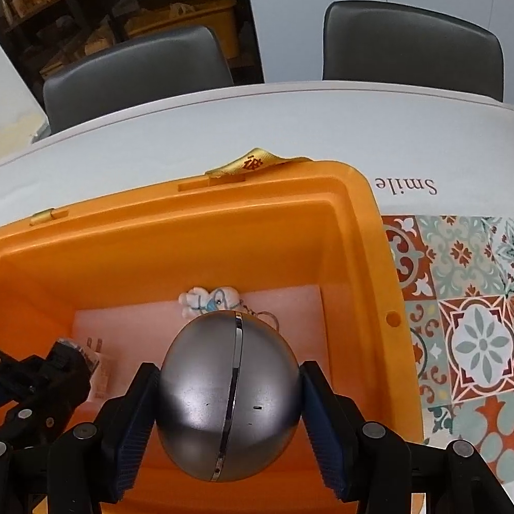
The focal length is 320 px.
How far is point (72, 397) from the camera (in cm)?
14.7
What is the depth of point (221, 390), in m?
0.10
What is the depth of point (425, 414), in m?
0.22
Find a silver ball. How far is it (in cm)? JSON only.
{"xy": [230, 395], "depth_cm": 9.7}
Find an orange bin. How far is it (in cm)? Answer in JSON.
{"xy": [290, 225], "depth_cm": 19.6}
